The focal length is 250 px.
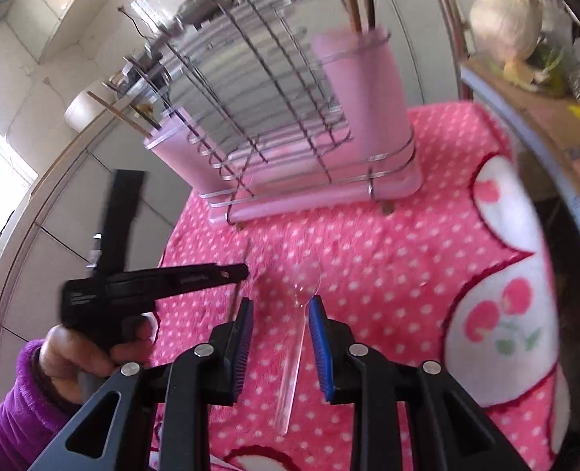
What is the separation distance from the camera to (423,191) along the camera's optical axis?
228mm

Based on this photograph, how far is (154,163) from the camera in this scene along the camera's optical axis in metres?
1.014

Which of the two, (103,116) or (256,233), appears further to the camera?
(103,116)

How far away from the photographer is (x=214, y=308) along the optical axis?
0.893ft

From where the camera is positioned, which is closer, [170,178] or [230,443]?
[230,443]

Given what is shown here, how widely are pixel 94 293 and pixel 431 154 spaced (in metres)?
0.340

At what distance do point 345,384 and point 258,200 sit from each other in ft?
0.790

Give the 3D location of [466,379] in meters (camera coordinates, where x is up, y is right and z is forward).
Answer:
(-0.104, 0.131, 0.123)

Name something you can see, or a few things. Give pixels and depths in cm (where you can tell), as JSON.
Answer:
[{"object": "wire rack", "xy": [263, 108]}, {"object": "spoon", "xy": [298, 336], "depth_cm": 20.9}, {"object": "pink cup", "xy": [364, 108], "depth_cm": 16.5}]

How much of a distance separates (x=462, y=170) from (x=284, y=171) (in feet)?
0.682

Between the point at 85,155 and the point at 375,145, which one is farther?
the point at 85,155

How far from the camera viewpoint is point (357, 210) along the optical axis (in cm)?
25.7

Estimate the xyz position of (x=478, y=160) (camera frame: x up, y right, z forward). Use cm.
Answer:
(8.4, 20.9, 20.4)

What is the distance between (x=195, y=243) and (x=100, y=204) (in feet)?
2.290

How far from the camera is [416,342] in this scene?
160 mm

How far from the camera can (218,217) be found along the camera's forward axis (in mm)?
313

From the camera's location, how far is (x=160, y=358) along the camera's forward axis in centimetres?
26.7

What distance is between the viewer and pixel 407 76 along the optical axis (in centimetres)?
73.0
